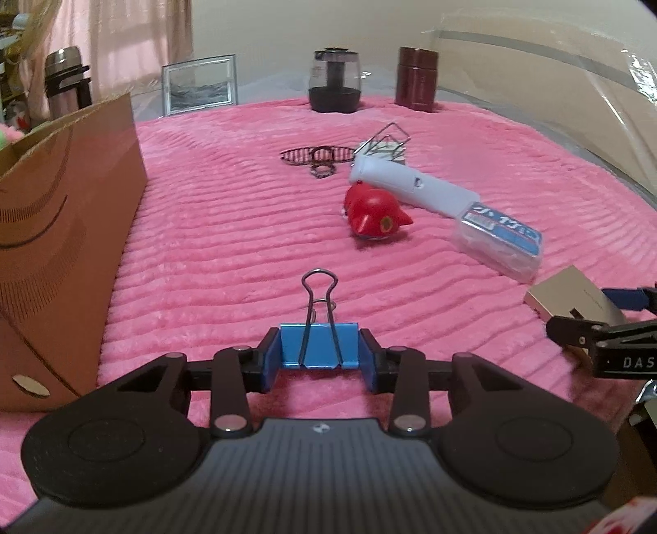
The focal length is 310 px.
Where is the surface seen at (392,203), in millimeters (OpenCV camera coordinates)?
(59, -47, 247)

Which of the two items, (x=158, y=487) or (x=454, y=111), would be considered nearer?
(x=158, y=487)

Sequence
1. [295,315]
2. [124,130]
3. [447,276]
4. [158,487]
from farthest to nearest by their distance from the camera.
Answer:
[124,130] > [447,276] > [295,315] > [158,487]

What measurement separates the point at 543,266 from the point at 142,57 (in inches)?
90.16

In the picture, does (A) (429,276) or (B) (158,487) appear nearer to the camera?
(B) (158,487)

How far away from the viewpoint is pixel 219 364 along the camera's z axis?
0.298 feet

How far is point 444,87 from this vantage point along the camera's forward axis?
52.41 inches

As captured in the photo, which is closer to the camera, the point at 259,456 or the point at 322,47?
the point at 259,456

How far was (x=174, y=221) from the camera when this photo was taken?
0.28 metres

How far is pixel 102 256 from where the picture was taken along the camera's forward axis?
0.19 meters

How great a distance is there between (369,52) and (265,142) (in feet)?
4.07

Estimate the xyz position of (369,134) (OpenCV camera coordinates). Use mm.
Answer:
(81, -208, 476)

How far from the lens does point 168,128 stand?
52.8cm

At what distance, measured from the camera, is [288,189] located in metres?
0.33

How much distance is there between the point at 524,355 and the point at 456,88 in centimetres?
154.4

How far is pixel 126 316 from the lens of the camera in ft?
0.60

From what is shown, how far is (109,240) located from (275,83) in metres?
1.17

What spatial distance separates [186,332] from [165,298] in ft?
0.13

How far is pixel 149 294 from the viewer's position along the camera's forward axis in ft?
0.66

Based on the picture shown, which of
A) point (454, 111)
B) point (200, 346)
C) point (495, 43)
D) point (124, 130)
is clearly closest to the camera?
point (200, 346)

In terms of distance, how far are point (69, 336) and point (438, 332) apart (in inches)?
8.68

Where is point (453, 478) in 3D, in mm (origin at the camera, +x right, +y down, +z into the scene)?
(25, 41, 43)

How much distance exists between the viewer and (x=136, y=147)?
1.055 feet
